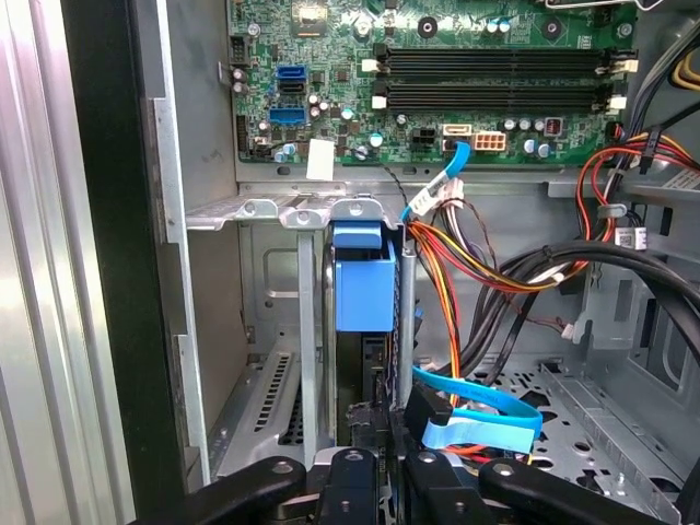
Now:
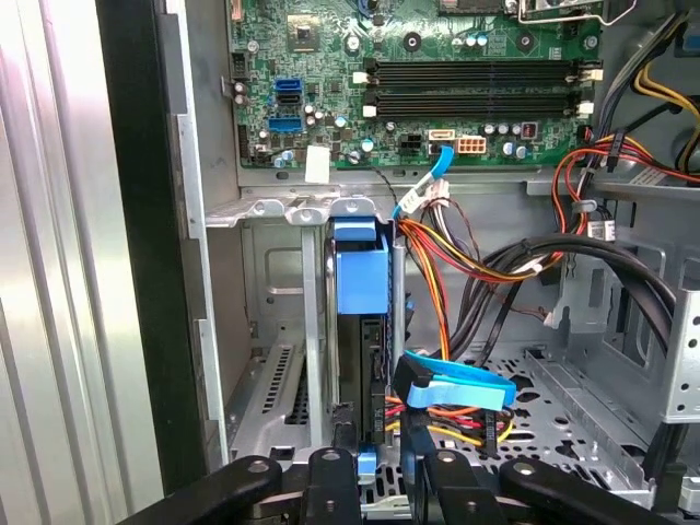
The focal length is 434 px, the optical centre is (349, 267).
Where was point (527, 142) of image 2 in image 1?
[551, 140]
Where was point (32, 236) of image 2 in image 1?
[18, 231]
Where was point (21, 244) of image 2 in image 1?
[6, 238]
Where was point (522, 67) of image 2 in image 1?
[547, 56]
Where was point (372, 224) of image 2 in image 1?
[378, 230]
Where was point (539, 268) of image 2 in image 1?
[561, 277]
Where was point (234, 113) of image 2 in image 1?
[233, 102]
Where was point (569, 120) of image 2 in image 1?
[597, 116]
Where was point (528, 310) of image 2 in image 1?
[545, 320]
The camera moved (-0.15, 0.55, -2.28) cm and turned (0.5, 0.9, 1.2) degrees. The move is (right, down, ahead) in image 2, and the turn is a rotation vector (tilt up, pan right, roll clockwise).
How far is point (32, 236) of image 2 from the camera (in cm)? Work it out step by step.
Match in image 1: (18, 231)
Lens distortion: small
Without the rotation = (18, 231) rotated by (-0.5, -0.9, -1.2) degrees = (7, 241)
Disparity in x = 7 − 32 = -25 px
Pixels from centre = 7 − 349 = -342 px
Depth = (focal length × move right − pixels from centre × move ahead) ÷ disparity = (434 × (-0.15) − (-342) × (-2.28)) ÷ (-25) = (-65.1 − 779.76) ÷ (-25) = -844.86 ÷ (-25) = 33.8 cm
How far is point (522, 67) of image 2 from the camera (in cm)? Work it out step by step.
Match in image 1: (547, 56)
Lens distortion: small
Without the rotation = (547, 56) rotated by (-0.5, -0.9, -1.2) degrees = (534, 58)
Disparity in x = 534 − 522 = 12 px
Pixels from centre = 534 − 349 = 185 px
Depth = (focal length × move right − pixels from centre × move ahead) ÷ disparity = (434 × (-0.15) − 185 × (-2.28)) ÷ 12 = (-65.1 − (-421.8)) ÷ 12 = 356.7 ÷ 12 = 29.7 cm
